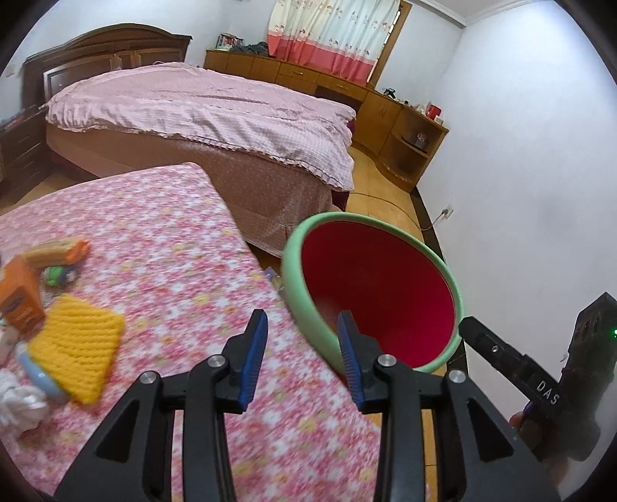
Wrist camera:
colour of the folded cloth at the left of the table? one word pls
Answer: Yellow
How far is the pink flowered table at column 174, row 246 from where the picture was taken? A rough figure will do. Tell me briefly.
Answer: 22cm.
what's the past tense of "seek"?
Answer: sought
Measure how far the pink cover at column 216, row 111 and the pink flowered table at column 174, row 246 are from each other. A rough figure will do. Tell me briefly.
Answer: 77cm
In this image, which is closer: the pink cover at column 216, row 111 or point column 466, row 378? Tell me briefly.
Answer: Point column 466, row 378.
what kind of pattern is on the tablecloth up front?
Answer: pink and white floral
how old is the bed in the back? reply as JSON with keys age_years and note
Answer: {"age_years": null, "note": "can't tell the bed's age from a photo"}
